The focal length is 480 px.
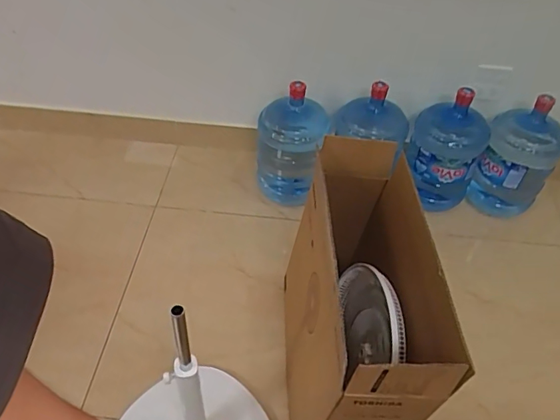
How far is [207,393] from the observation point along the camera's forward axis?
1343 mm

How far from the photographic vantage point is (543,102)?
1540 millimetres

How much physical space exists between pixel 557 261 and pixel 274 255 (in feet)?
3.270

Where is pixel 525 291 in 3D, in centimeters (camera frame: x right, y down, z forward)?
(82.2, 27.3, 164.2)

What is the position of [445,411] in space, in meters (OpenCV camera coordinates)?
(0.441, 0.538, 1.308)

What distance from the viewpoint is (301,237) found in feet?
4.618

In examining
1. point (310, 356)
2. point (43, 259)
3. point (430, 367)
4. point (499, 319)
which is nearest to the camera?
point (43, 259)

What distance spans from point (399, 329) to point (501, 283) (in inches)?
28.01

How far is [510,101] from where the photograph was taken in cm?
180.0

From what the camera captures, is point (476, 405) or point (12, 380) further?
point (476, 405)

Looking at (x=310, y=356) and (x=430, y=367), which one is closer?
(x=430, y=367)

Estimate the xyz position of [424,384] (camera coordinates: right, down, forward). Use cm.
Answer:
(25.2, 30.5, 85.4)

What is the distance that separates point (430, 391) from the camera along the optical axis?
2.866 ft

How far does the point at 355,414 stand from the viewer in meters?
0.949

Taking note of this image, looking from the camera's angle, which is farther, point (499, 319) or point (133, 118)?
point (133, 118)

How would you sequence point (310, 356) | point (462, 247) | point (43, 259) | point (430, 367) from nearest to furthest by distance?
point (43, 259) < point (430, 367) < point (310, 356) < point (462, 247)

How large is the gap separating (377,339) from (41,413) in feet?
3.404

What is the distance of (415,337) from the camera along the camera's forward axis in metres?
1.030

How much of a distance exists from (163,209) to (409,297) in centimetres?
112.2

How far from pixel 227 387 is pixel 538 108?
4.262ft

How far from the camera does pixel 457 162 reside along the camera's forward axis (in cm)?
166.1

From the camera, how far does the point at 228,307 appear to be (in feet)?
5.776

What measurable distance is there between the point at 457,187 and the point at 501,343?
1.784 feet
